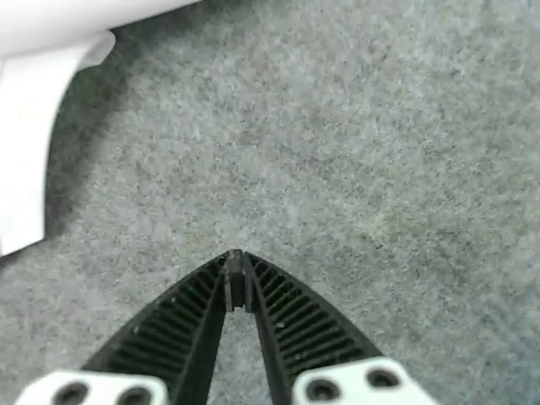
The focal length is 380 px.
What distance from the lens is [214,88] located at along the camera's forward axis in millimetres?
140

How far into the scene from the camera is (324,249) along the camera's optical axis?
146 millimetres

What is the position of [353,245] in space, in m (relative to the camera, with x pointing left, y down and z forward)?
(-0.035, 0.017, 0.146)

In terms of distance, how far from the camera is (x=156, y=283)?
14.5 cm

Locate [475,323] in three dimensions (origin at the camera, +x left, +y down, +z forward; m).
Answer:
(-0.084, 0.048, 0.150)

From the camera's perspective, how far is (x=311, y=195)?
0.474 ft

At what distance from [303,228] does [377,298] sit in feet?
0.13

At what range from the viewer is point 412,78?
5.60 inches

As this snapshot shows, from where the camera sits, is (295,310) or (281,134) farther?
(281,134)

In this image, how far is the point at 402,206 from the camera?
0.478 ft

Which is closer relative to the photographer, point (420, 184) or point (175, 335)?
point (175, 335)

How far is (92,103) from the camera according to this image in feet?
0.46

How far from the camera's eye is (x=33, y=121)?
12.0cm

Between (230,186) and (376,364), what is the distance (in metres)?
0.08

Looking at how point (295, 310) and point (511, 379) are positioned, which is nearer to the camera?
point (295, 310)

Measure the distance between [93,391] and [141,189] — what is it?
0.08 metres

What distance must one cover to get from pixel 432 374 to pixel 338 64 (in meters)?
0.12

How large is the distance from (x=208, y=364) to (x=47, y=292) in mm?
80

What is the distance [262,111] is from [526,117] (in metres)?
0.10

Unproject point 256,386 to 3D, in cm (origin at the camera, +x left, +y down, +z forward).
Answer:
(0.2, 7.2, 14.9)

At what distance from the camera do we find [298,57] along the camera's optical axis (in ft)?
0.46
